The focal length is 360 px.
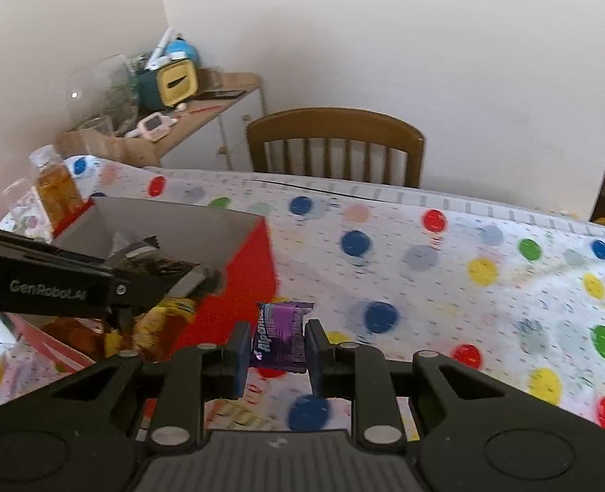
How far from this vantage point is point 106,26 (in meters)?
0.833

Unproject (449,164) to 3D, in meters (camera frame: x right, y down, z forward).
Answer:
(0.507, -0.276, 1.147)

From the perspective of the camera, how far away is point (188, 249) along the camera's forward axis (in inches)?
17.31

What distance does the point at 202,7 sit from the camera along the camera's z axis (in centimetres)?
103.2

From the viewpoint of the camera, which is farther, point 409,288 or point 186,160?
point 186,160

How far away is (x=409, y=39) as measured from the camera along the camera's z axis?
937 millimetres

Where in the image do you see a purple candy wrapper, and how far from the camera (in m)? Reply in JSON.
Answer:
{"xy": [281, 332], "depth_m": 0.132}

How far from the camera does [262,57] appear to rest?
1.109 metres

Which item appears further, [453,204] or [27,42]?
[27,42]

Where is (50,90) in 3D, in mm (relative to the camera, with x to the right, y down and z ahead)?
(-655, -412, 714)

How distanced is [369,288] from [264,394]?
17.7 centimetres

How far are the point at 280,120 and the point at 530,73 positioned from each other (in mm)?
793

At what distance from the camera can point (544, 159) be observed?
1002 millimetres

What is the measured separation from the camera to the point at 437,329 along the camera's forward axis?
0.365 meters

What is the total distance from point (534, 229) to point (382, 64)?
769 millimetres

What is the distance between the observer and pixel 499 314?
36.7cm

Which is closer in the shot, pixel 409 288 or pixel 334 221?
pixel 409 288

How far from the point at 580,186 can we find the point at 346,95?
90.4 cm
